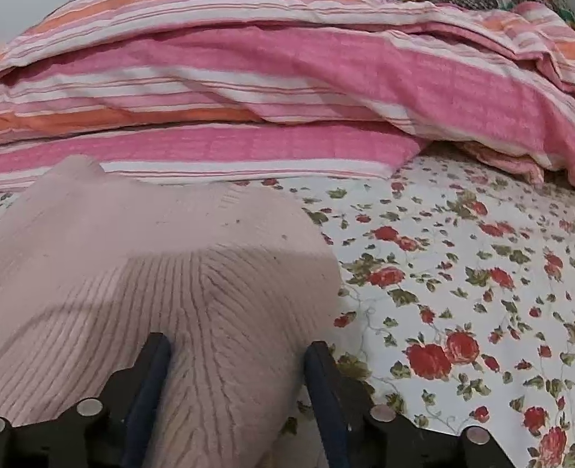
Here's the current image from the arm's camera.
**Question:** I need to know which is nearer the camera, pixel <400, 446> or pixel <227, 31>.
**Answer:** pixel <400, 446>

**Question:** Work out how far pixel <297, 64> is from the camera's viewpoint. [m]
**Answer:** 0.29

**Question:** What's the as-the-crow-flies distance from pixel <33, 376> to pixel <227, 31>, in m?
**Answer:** 0.33

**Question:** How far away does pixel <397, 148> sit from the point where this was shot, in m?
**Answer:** 0.33

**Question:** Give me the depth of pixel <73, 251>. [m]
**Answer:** 0.15

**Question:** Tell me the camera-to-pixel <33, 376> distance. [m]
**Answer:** 0.09

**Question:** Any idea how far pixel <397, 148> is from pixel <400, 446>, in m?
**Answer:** 0.31

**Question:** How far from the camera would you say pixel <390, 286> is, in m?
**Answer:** 0.19

